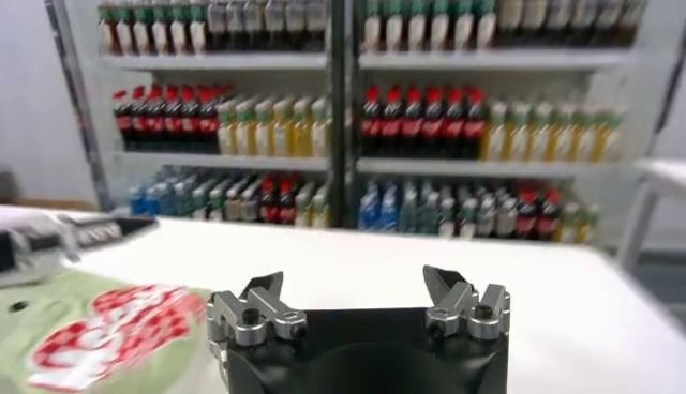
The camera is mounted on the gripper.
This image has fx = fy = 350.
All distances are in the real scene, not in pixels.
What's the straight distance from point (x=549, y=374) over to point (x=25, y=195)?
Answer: Roughly 2.982 m.
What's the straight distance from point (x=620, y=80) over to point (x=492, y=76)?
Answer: Roughly 0.401 m.
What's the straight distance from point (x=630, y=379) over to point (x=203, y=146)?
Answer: Roughly 1.332 m.
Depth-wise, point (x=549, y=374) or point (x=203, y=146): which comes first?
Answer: Point (x=549, y=374).
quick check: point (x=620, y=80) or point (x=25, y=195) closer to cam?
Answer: Point (x=620, y=80).
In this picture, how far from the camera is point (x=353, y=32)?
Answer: Roughly 1.146 m.
